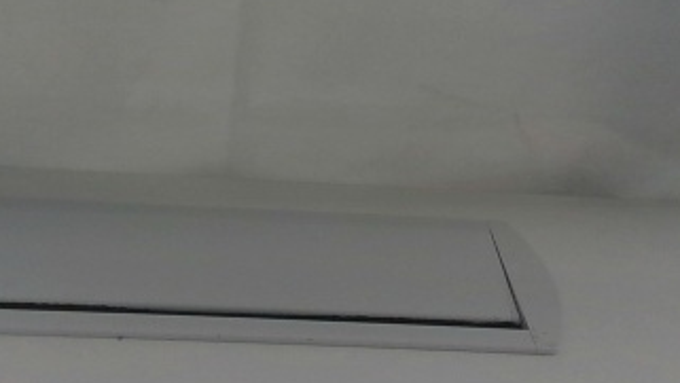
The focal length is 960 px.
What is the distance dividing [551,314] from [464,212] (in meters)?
0.110

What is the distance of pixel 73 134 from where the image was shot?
554 mm

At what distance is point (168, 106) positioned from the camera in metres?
0.546

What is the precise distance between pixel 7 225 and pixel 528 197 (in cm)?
29.8

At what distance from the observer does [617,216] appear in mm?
571

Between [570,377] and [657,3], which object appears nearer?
[570,377]

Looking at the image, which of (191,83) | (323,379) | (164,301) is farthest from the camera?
(191,83)

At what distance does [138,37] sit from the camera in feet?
1.713

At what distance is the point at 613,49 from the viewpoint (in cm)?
54.1

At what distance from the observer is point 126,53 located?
0.528 m

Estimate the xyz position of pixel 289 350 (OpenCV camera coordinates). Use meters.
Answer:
(-0.022, 0.070, 0.423)

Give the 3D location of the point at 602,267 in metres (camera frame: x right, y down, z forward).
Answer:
(0.141, 0.041, 0.520)

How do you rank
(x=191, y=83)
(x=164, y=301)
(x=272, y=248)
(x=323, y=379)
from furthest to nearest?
(x=191, y=83) → (x=272, y=248) → (x=164, y=301) → (x=323, y=379)

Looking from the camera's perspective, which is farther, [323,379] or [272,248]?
[272,248]

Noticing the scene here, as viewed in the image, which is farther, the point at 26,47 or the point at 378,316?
the point at 26,47

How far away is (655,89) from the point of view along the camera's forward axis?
555 millimetres

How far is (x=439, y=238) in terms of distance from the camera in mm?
522

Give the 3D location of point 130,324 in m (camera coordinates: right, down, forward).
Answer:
(-0.093, 0.059, 0.427)

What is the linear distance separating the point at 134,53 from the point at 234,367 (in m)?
0.204

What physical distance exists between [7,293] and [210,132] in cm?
16.1

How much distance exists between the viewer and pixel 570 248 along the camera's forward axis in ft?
1.759

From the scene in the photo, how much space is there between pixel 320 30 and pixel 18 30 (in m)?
0.164

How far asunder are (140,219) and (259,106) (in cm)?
9.4
